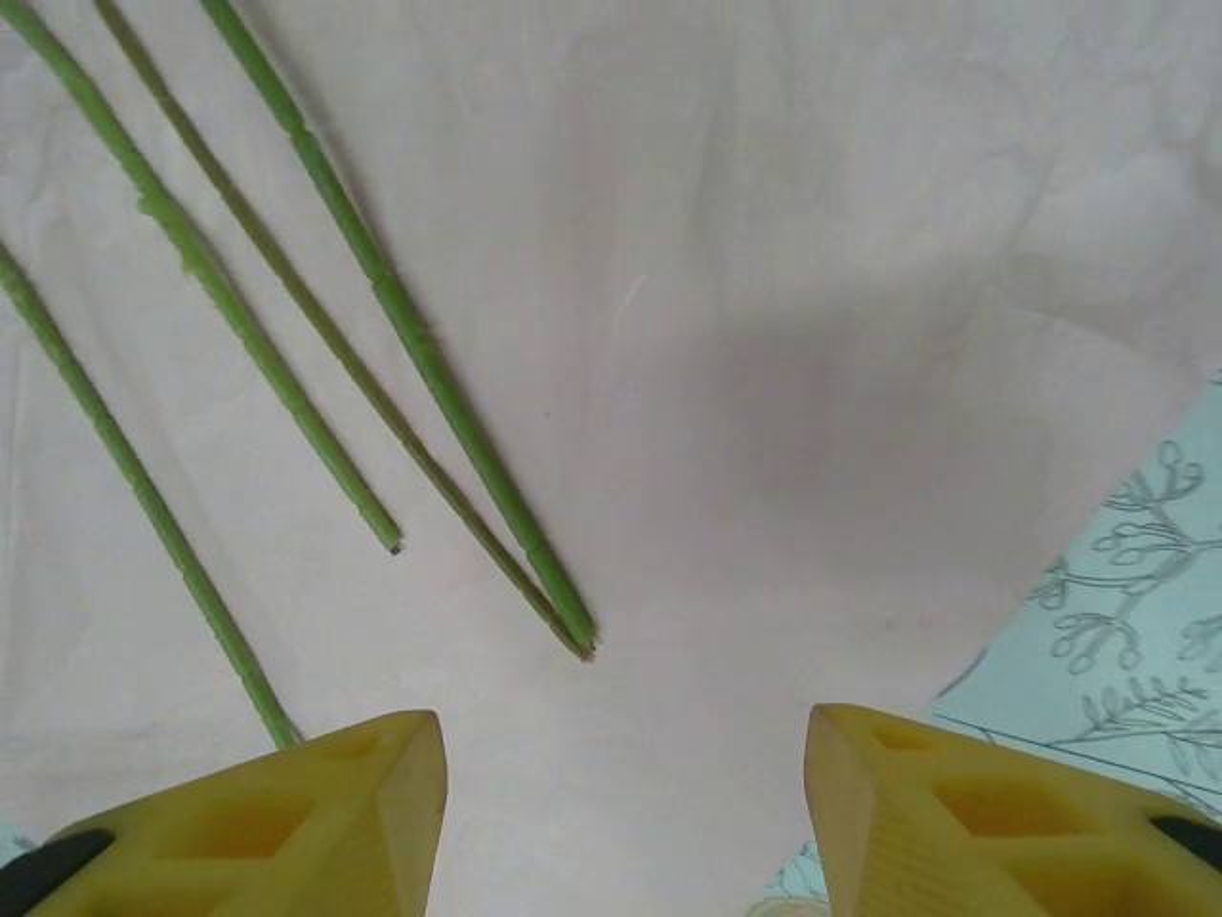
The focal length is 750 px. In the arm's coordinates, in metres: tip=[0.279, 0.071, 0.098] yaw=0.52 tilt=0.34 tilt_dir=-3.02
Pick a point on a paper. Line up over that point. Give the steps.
Paper: pixel (816, 300)
Going straight down, the gripper lands at: (737, 500)
Offset right in the image ≈ 0.016 m
Offset up in the image ≈ 0.046 m
Image right, in the arm's axes = (cos(yaw), sin(yaw)) = (cos(0.52), sin(0.52)) = (0.868, 0.497)
Image up, in the arm's axes = (-sin(yaw), cos(yaw)) = (-0.497, 0.868)
Move = offset right × image right + offset up × image up = 0.016 × (0.868, 0.497) + 0.046 × (-0.497, 0.868) = (-0.009, 0.048) m
Goal = tip + move = (0.279, 0.071) + (-0.009, 0.048) = (0.270, 0.119) m
Distance to move = √((-0.009)² + 0.048²) = 0.049 m
Lined up already (within 0.02 m)? 0.049 ≥ 0.02, so no
